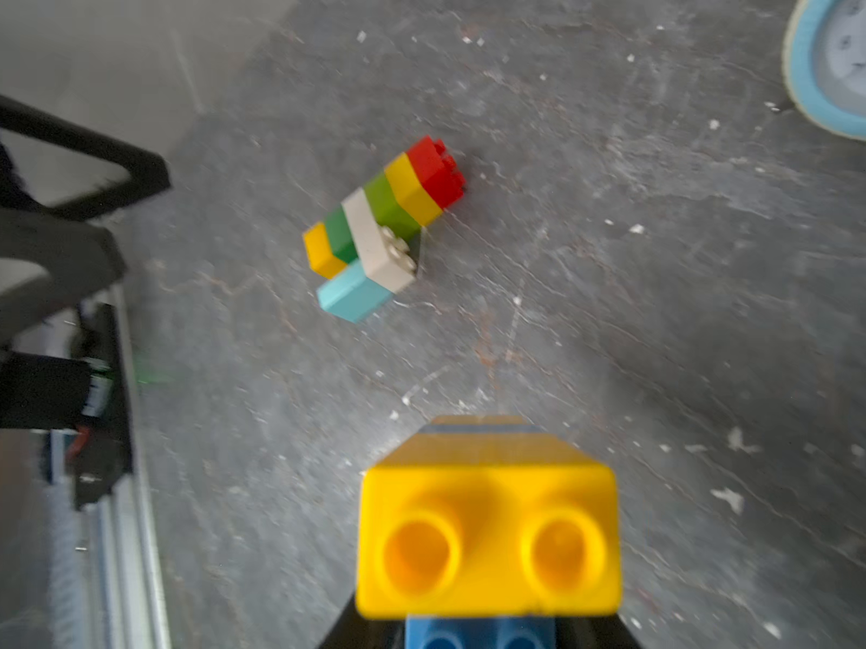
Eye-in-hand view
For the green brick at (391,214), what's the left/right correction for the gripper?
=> Left by 6.5cm
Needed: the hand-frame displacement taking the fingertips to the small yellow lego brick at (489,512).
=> Right by 0.0cm, up by 3.9cm and back by 2.5cm
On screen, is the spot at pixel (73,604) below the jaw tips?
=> Yes
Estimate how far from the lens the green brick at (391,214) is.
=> 24.2cm
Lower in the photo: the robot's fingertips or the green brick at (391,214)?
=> The robot's fingertips
